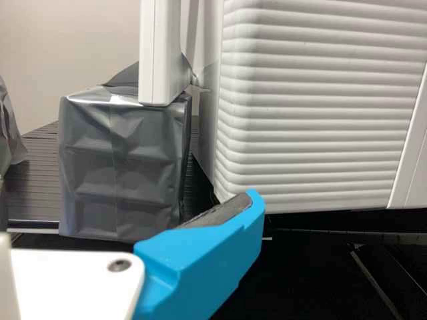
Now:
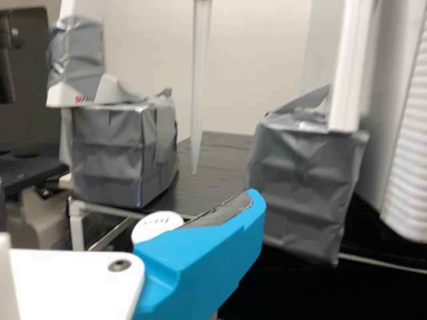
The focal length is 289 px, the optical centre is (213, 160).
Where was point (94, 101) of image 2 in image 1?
out of view
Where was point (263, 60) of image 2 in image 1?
[137, 28]
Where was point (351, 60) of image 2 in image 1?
[153, 18]
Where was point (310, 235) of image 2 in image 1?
[145, 221]
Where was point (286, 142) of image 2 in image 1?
[98, 119]
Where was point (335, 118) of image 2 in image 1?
[142, 90]
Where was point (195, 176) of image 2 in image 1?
[45, 165]
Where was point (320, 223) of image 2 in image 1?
[153, 207]
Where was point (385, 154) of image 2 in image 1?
[213, 127]
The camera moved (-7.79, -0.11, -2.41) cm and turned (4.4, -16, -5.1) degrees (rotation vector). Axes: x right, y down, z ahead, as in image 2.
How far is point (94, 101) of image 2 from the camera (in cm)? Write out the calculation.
Match in image 1: out of view, so can't triangulate
Depth by eye: about 33.2 cm
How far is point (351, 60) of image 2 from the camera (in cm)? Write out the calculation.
Match in image 1: (153, 18)
Lens distortion: small
Corrected for the turn = (153, 18) rotated by (-4.4, 16, 5.1) degrees = (246, 45)
Shift in x = 246 - 351 = -105 px
Pixels from centre = 246 - 213 = 33 px
Depth = (focal length * move right - pixels from centre * move ahead) / shift = (289 * (-7.79) - 33 * (-2.41)) / (-105) = (-2251.31 - (-79.53)) / (-105) = -2171.78 / (-105) = 20.7 cm
